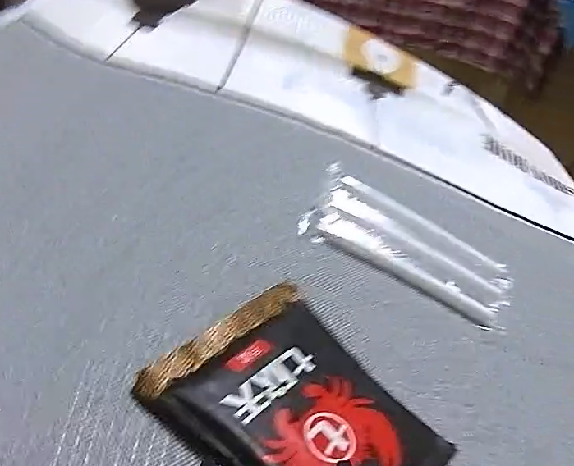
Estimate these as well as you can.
In the comparison between point (172, 317) and point (184, 218), the closer to the camera is point (172, 317).
Measured from the camera, point (423, 418) is 0.166 meters away.
Of point (158, 133) and point (346, 416), the one farther from the camera is point (158, 133).
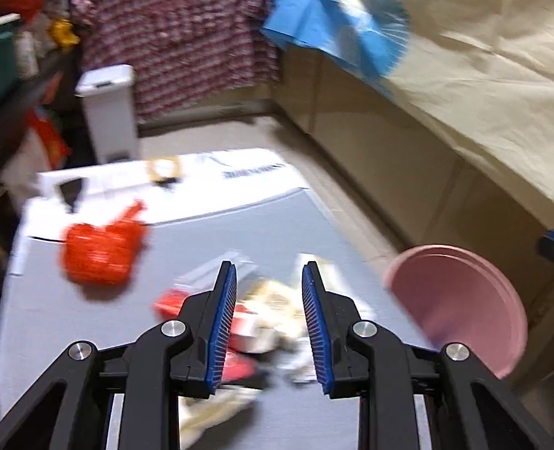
In the comparison between point (457, 320) and point (300, 427), the closer to the camera is point (300, 427).
Measured from the camera, point (359, 157) is 0.877 meters away.
Of point (473, 296) and point (360, 12), the one farther from the camera is point (360, 12).
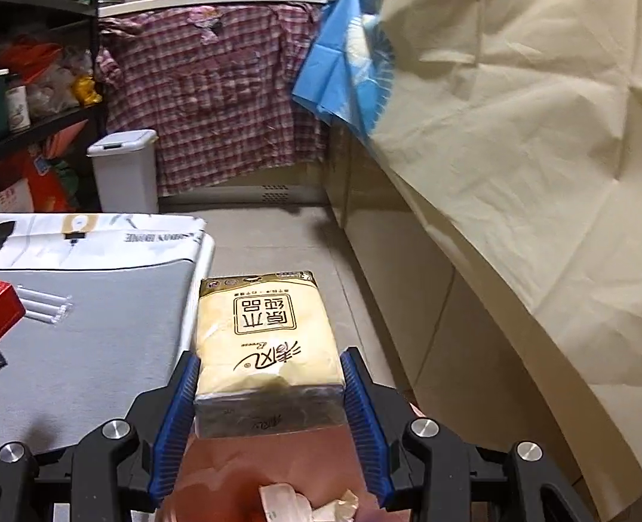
In the comparison between point (325, 258) and point (82, 404), the closer to the camera is point (82, 404).
Measured from the camera, point (291, 44) is 1.065 meters away.
Of point (15, 448) and point (520, 118), the one farther from the camera is point (520, 118).
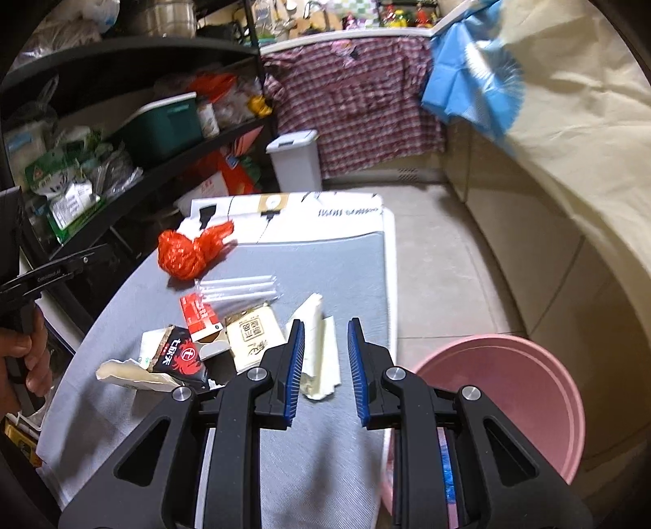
In the comparison between point (472, 377) and point (199, 232), the closer to the camera is point (472, 377).
Measured from the camera, point (498, 192) is 0.544 meters away.
Of point (254, 458) and point (389, 373), the one farther from the camera is point (389, 373).
